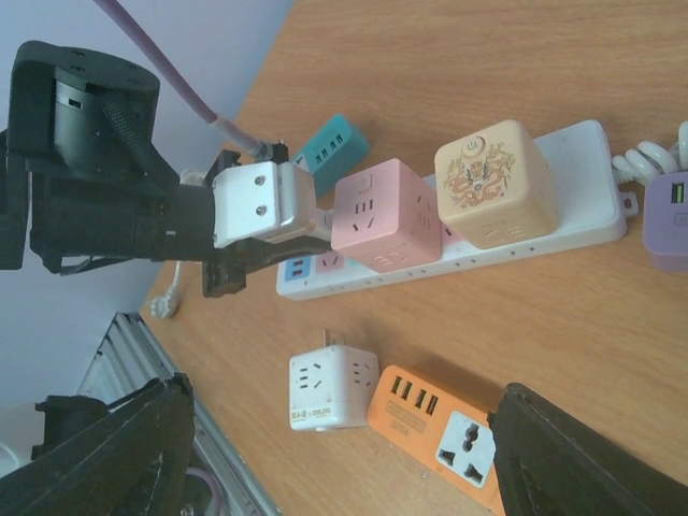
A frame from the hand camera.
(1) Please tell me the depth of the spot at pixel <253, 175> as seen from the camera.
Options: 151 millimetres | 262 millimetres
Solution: 262 millimetres
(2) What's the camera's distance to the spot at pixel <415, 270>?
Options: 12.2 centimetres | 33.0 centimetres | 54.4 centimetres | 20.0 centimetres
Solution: 33.0 centimetres
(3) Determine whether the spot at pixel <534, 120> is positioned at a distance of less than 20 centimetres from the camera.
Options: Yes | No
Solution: No
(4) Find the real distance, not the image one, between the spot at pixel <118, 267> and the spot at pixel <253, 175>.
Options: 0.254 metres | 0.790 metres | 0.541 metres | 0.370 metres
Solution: 0.541 metres
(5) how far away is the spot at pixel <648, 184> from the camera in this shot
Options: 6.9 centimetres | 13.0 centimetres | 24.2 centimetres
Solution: 24.2 centimetres
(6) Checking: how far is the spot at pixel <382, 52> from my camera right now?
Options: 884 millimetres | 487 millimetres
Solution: 487 millimetres
